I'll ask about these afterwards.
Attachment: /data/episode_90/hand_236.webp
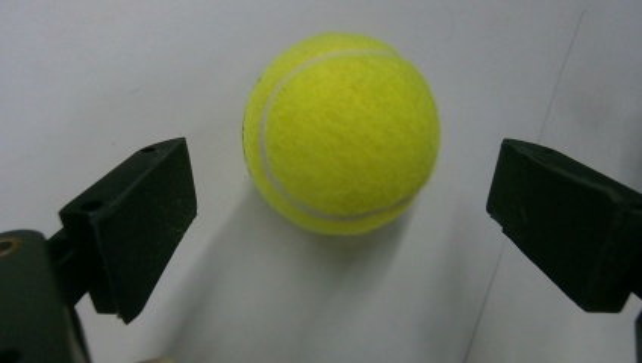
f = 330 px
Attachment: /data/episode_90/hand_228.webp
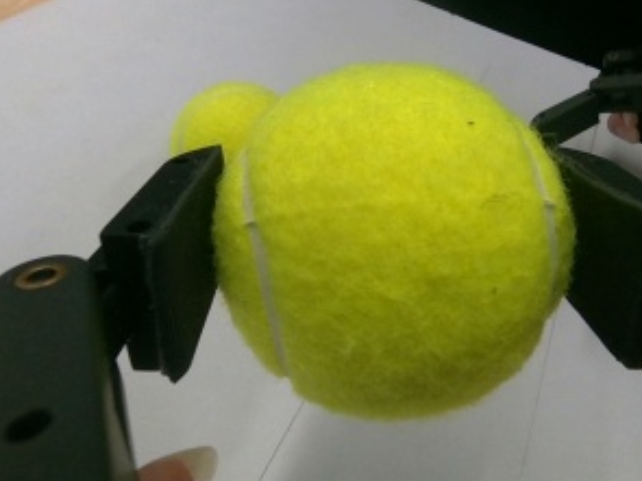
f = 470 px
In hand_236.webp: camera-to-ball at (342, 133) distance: 3.3in
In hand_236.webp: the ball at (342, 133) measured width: 2.2in
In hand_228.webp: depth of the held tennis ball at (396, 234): 3.0in
